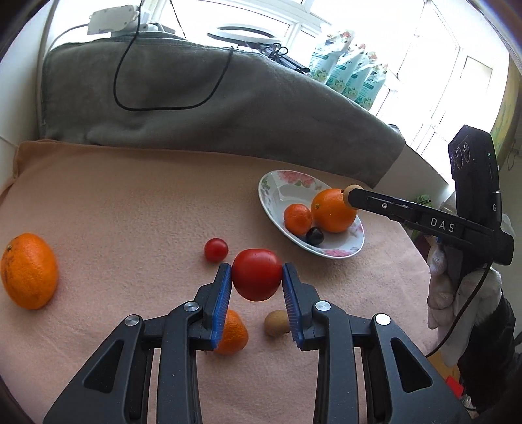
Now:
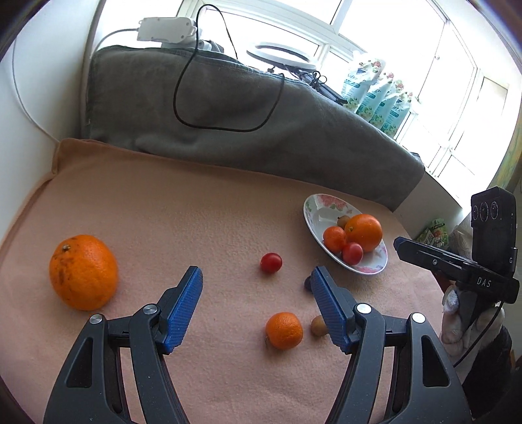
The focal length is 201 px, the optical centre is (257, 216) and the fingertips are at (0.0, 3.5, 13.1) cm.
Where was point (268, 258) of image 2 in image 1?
[211, 245]
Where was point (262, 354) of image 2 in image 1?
[202, 358]
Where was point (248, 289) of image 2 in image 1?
[188, 282]
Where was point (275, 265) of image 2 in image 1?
[219, 252]
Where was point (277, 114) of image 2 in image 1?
[225, 86]
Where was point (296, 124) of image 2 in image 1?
[247, 95]
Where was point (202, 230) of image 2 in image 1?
[143, 218]
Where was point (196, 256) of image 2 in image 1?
[134, 247]
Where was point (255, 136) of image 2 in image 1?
[202, 112]
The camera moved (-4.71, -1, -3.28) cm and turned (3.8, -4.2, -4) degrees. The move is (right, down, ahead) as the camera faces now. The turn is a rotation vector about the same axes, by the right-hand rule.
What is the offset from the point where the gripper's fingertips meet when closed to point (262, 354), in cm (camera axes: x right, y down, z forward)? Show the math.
Same point in image 1: (202, 358)
Lens distortion: too large to triangulate
Estimated depth ~ 15.4 cm
Right of the camera ~ 0.5 cm
Down from the camera ~ 12.7 cm
From the fingertips = (right, down, depth) - fingertips = (0.5, 12.7, 15.4) - (0.0, 3.5, 13.1) = (0.5, 9.2, 2.3) cm
Between the fingers? no
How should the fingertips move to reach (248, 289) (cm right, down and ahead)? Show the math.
Same point in image 1: (188, 282)
Lens distortion: too large to triangulate
Estimated depth ~ 20.8 cm
Right of the camera ~ -1.0 cm
Down from the camera ~ 7.9 cm
From the fingertips = (right, down, depth) - fingertips = (-1.0, 7.9, 20.8) - (0.0, 3.5, 13.1) = (-1.0, 4.4, 7.7) cm
Between the fingers? no
